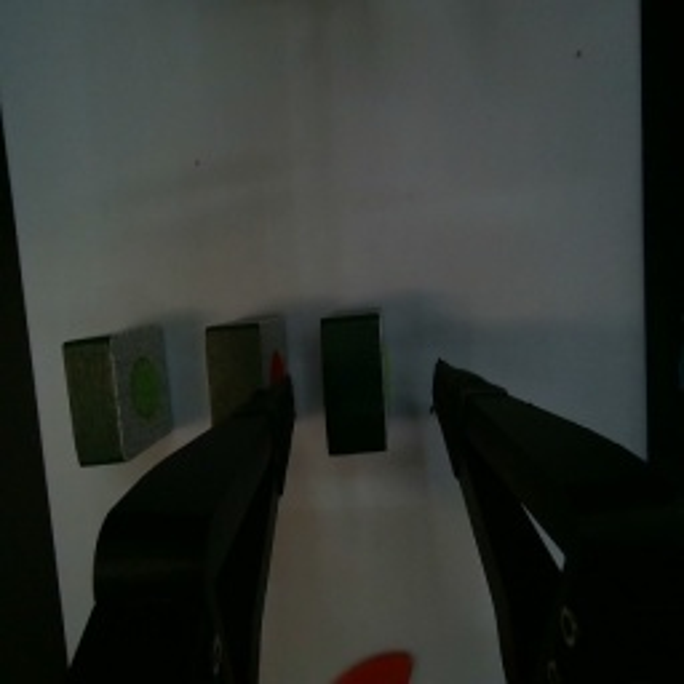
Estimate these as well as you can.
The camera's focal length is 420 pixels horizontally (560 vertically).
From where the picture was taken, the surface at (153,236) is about 191 mm away.
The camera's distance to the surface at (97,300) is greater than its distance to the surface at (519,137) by 26 mm.
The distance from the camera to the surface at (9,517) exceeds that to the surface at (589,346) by 34 mm.
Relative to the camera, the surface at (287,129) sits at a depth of 181 mm.
